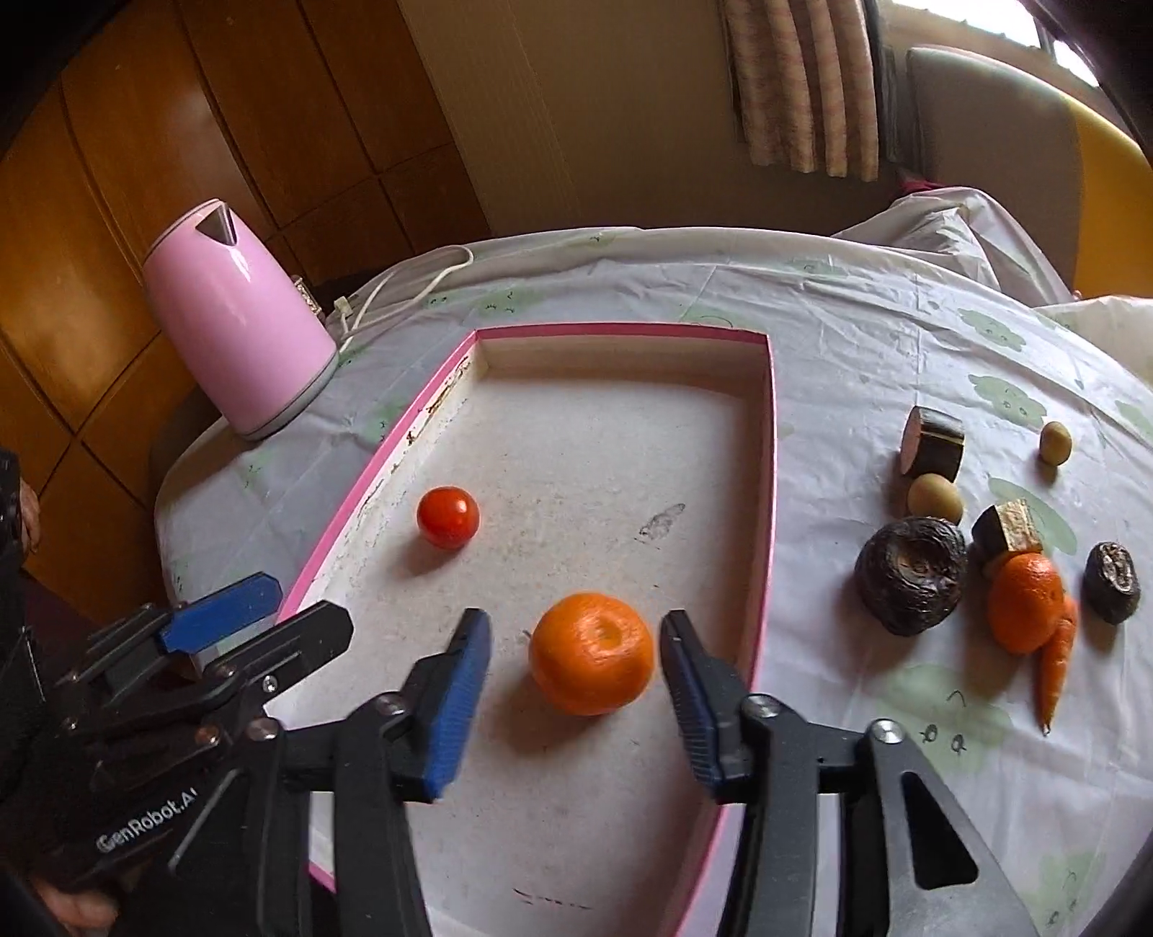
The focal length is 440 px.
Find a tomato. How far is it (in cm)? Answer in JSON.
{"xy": [447, 517], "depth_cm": 18.7}
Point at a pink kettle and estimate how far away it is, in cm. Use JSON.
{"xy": [238, 318], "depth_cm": 28.6}
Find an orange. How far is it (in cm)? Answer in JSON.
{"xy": [591, 653], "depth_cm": 12.6}
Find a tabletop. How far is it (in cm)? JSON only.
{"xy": [865, 347], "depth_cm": 22.8}
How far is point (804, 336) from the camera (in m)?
0.25
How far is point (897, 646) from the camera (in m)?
0.13
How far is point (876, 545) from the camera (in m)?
0.14
